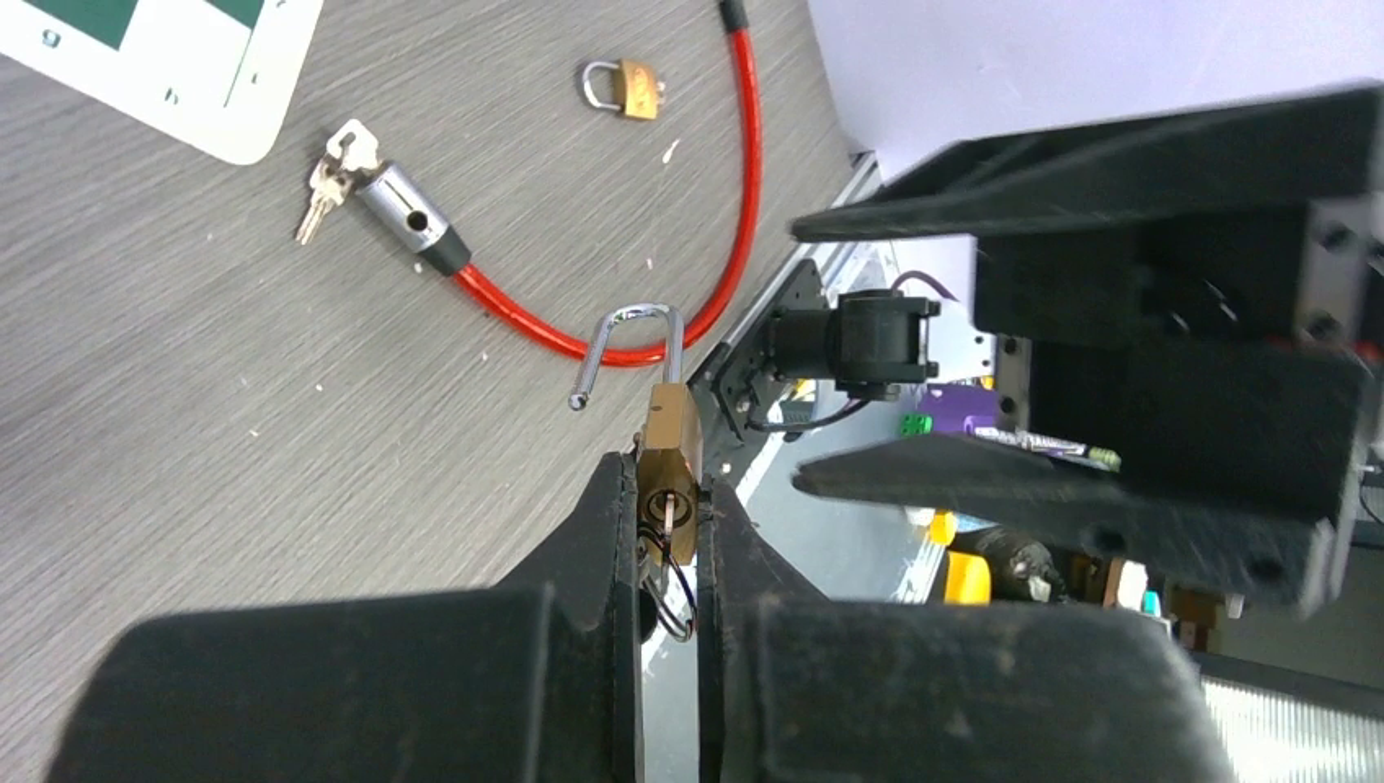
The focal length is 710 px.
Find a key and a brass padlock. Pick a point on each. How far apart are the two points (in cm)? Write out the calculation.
Key: pixel (328, 183), depth ~ 33.0 cm
Brass padlock: pixel (632, 74), depth ~ 47.8 cm
Gap across the image ~ 17.6 cm
Depth gap = 47.8 - 33.0 = 14.8 cm
Total distance = sqrt(gap across the image**2 + depth gap**2) = sqrt(17.6**2 + 14.8**2) = 23.0 cm
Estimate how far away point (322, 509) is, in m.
0.34
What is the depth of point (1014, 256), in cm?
21.4
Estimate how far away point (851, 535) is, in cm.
81.3
